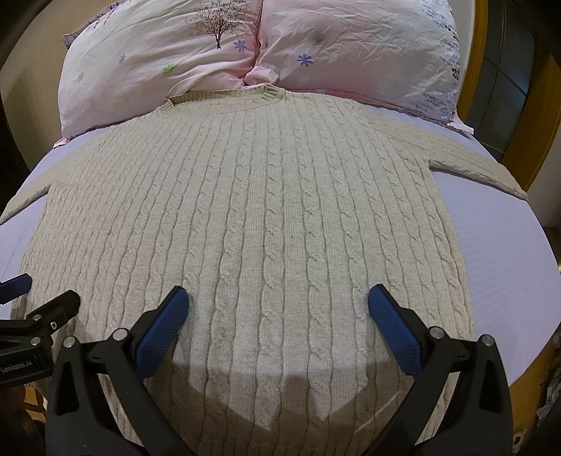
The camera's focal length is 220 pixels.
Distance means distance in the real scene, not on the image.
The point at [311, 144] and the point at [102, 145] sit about 308 mm from each other.
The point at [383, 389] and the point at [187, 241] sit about 155 mm from each other.
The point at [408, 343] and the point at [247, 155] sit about 187 mm from each other.
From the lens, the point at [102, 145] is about 231 mm away.
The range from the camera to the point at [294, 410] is 81 mm.
